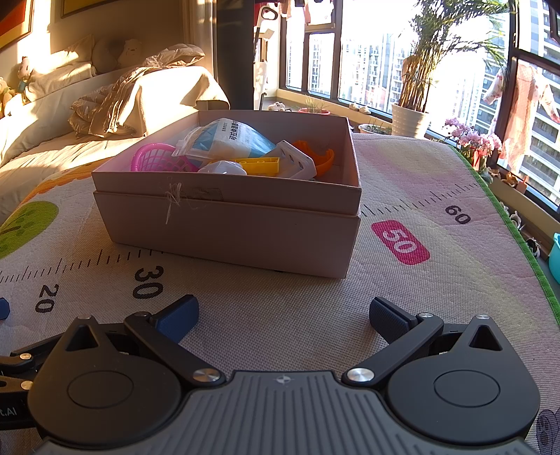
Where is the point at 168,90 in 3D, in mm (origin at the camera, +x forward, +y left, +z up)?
(697, 376, 480)

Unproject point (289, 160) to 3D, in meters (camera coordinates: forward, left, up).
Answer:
(0.218, -0.005, 0.066)

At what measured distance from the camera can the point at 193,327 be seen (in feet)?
0.45

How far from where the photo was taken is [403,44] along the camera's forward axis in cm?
176.6

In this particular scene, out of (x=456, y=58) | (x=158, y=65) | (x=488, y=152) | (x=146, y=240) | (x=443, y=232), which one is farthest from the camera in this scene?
(x=456, y=58)

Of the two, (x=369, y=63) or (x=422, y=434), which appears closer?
(x=422, y=434)

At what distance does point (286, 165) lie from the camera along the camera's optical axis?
0.22 metres

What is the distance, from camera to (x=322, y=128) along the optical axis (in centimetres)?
28.5

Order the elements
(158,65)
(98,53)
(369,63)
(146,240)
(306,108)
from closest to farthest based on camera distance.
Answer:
1. (146,240)
2. (158,65)
3. (98,53)
4. (369,63)
5. (306,108)

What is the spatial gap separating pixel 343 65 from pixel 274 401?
10.705 feet

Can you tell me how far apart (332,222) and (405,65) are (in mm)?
2006

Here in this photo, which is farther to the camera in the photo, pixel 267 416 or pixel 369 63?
pixel 369 63

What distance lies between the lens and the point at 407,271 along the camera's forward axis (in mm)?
177

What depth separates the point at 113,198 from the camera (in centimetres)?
16.1

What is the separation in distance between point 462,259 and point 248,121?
26.7 centimetres

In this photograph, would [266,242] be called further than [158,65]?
No

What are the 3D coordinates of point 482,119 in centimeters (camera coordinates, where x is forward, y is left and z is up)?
(136.9, -148.0, 86.9)

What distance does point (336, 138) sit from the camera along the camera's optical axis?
0.29 m

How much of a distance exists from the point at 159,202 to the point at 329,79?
10.838 ft

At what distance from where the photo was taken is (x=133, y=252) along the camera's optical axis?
18.6 centimetres

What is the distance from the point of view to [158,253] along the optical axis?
18.6 centimetres

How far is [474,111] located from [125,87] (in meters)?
2.15

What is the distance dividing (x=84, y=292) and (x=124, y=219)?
0.215 ft
